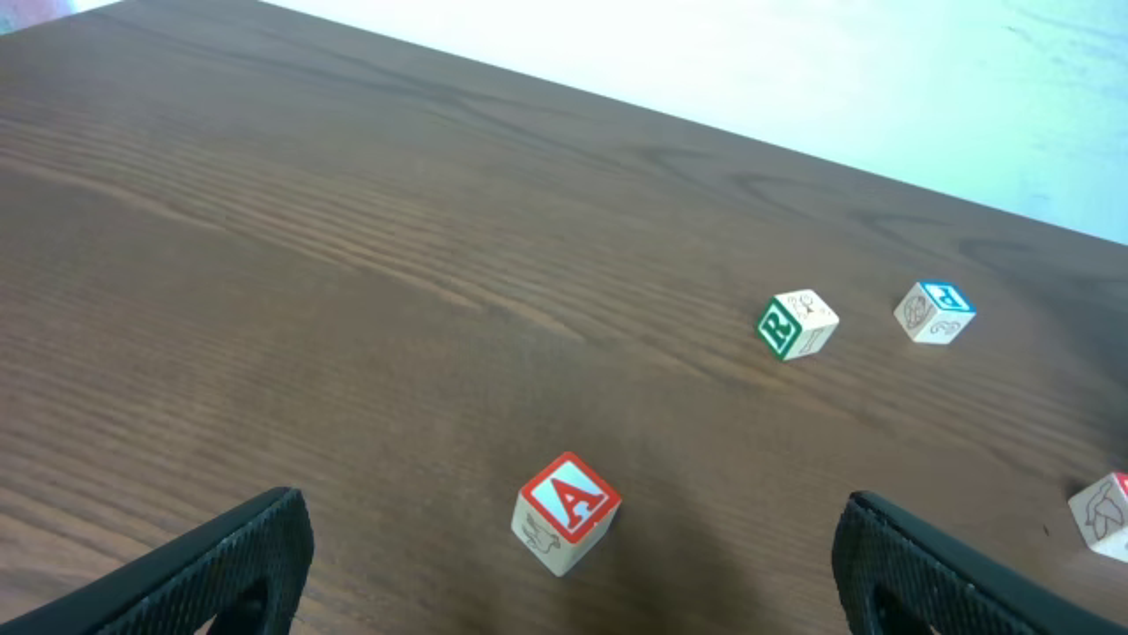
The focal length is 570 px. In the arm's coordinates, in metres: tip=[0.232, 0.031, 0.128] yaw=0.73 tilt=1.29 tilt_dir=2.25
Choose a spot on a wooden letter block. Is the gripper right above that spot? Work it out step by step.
Wooden letter block: at (935, 311)
Where the gripper would land: below the image
Offset right in the image ~ 0.259 m
Offset up in the image ~ 0.226 m
Image right, in the arm's axes = (cos(yaw), sin(yaw)) = (cos(0.73), sin(0.73)) = (0.745, 0.667)
Image up, in the arm's axes = (-sin(yaw), cos(yaw)) = (-0.667, 0.745)
Move = offset right * image right + offset up * image up = 0.259 * (0.745, 0.667) + 0.226 * (-0.667, 0.745) = (0.042, 0.341) m
Goal = tip + move = (0.232, 0.031) + (0.042, 0.341) = (0.274, 0.372) m
Length of the move = sqrt(0.042**2 + 0.341**2) = 0.344 m
Lined up (within 0.02 m)? 0.344 >= 0.02, so no
